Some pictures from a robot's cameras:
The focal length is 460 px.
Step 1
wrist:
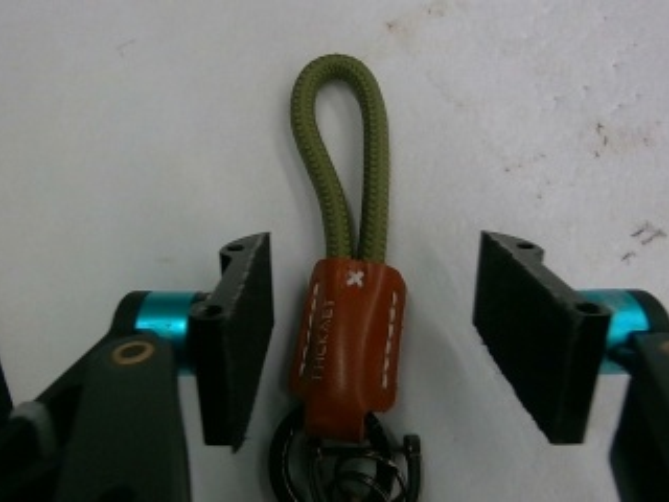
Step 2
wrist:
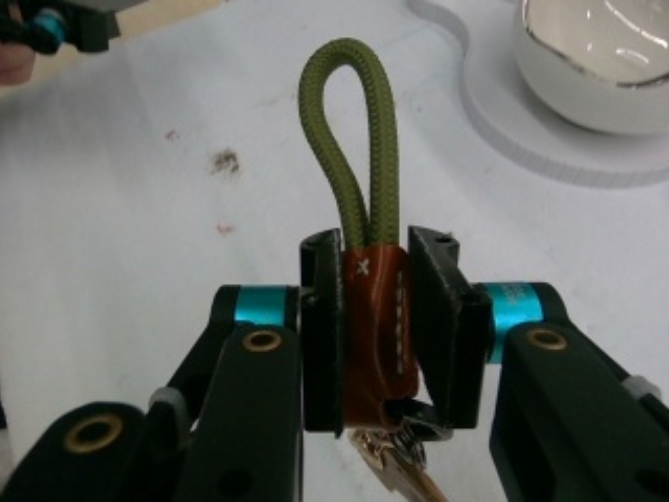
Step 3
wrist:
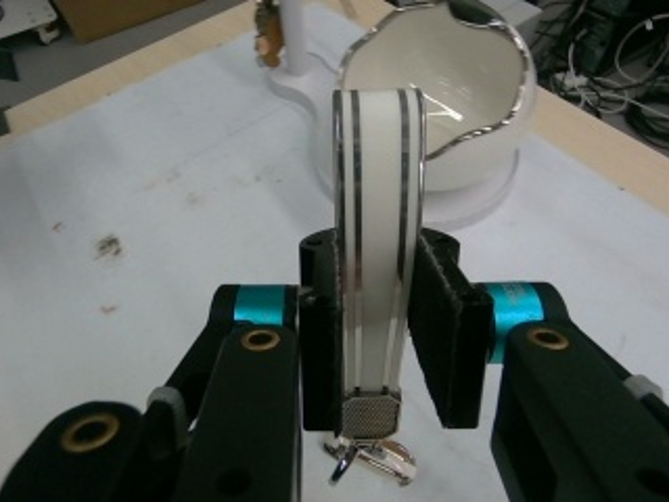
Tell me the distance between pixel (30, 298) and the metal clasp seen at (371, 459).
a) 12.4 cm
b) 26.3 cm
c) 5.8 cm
b
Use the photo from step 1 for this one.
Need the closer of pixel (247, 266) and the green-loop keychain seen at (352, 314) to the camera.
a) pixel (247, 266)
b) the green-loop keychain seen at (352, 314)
a
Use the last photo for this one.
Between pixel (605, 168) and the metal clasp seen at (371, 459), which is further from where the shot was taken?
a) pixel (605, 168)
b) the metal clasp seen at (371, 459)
a
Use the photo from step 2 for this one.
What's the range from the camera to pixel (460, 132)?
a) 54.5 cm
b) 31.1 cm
b
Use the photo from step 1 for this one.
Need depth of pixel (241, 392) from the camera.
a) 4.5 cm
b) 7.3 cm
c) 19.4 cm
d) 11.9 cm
b
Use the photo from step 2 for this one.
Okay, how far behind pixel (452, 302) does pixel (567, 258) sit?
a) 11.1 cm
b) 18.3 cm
b
